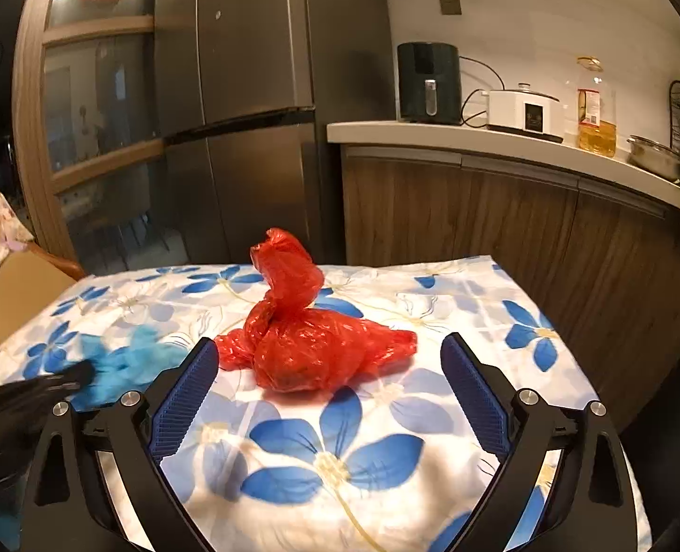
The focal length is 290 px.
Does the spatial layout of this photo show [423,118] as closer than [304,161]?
No

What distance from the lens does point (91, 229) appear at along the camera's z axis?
0.774 metres

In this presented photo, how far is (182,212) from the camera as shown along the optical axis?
1.002m

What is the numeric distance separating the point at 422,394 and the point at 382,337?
5.2 centimetres

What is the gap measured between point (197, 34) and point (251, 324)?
92.2 centimetres

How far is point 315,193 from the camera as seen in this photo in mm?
701

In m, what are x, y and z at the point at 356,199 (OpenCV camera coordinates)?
(0.046, -0.205, 0.754)

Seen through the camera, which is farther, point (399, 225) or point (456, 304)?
point (399, 225)

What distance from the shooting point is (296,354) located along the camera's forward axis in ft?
0.515

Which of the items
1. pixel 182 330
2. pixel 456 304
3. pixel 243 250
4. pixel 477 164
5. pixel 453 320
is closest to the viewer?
pixel 182 330

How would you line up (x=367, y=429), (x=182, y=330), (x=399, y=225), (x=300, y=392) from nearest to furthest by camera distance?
(x=367, y=429) < (x=300, y=392) < (x=182, y=330) < (x=399, y=225)

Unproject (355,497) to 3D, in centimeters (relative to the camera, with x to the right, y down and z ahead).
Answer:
(0.9, 11.6, 11.6)

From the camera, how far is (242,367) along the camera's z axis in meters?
0.204

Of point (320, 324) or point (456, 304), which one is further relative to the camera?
point (456, 304)

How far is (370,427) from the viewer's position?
0.158 metres

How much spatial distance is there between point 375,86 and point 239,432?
1.042 meters

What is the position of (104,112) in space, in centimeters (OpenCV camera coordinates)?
(-90.0, -61.5, 67.3)

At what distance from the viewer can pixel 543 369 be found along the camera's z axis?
194 millimetres

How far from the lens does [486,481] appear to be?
11.6 cm

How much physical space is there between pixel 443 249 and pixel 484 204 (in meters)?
0.160

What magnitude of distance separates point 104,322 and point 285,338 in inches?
9.80

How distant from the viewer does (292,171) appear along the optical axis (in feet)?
2.147

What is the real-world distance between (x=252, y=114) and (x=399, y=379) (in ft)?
2.263
